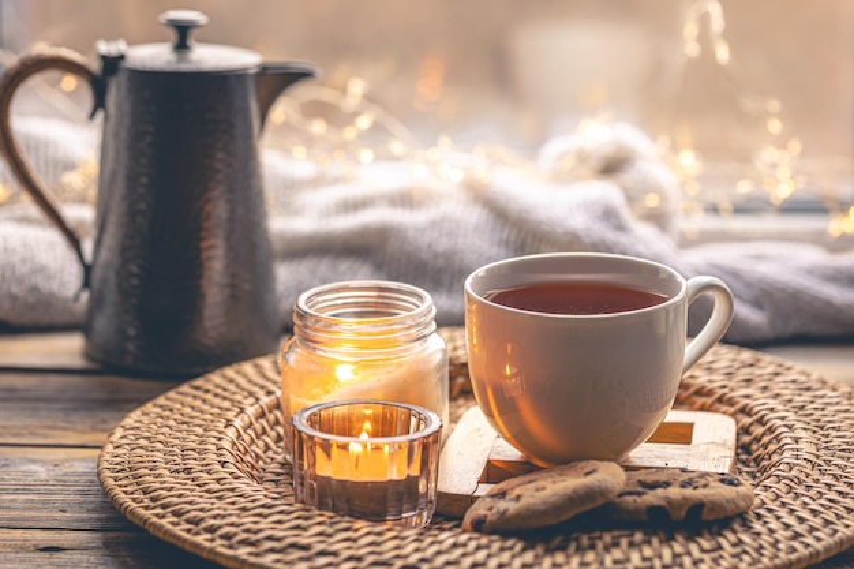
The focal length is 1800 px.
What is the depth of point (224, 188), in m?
0.939
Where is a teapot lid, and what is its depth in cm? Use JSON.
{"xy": [188, 49], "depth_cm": 93.7}
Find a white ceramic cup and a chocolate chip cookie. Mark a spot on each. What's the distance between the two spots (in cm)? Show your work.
White ceramic cup: pixel (584, 356), depth ≈ 73.7 cm
Chocolate chip cookie: pixel (545, 497), depth ≈ 71.5 cm
Difference in the image plane ≈ 5.8 cm
Depth difference = 73.7 − 71.5 = 2.2 cm
Straight-line distance = √(difference in the image plane² + depth difference²) = √(5.8² + 2.2²) = 6.2 cm
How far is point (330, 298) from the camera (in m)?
0.860
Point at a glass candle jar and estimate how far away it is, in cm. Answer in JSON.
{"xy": [363, 349], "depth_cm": 81.6}
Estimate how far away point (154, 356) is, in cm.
95.4
